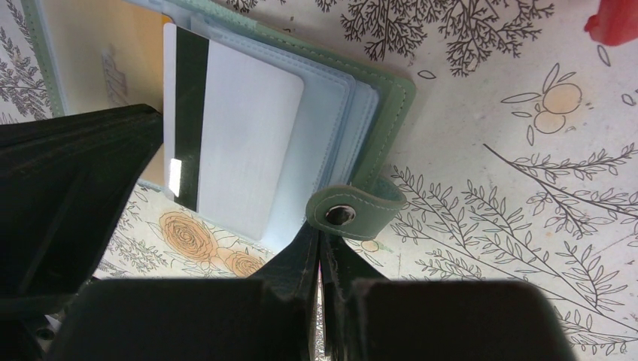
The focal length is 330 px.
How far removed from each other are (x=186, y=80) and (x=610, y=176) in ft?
0.491

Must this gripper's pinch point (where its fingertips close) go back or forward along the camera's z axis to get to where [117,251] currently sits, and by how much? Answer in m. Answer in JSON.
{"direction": "forward", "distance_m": 0.085}

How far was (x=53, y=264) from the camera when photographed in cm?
12.6

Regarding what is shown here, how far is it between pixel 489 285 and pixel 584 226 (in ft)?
0.382

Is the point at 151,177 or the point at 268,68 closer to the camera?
the point at 268,68

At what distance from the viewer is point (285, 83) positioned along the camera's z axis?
0.110 metres

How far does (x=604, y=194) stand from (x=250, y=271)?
0.171 meters

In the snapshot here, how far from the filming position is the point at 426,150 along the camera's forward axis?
0.121 m

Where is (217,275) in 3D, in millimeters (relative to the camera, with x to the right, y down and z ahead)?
(-68, 59, 210)

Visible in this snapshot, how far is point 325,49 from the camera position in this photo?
0.366 feet

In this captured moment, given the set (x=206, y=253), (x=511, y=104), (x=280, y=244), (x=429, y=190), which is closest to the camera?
(x=511, y=104)

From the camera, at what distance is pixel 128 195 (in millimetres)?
139

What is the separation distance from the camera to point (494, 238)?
132mm

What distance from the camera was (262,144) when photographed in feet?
0.414

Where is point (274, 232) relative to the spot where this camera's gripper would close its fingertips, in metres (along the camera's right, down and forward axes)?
(-0.022, 0.005, 0.004)

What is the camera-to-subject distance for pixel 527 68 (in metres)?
0.097

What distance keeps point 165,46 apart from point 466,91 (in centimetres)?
10.5

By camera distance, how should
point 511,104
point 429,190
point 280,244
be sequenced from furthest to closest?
point 280,244
point 429,190
point 511,104

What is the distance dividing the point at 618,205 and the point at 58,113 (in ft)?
0.835

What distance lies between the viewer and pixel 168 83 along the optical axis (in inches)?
4.81

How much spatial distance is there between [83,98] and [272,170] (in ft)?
0.321

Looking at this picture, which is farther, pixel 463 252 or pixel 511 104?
pixel 463 252

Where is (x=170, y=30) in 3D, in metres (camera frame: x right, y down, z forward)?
(-0.052, -0.053, 0.111)

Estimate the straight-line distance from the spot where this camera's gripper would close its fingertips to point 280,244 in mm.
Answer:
24

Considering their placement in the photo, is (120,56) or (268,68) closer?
(268,68)

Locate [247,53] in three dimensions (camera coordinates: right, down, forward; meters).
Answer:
(-0.025, -0.044, 0.109)

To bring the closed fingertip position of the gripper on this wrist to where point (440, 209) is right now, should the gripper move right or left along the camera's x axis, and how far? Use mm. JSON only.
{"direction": "right", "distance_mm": 49}
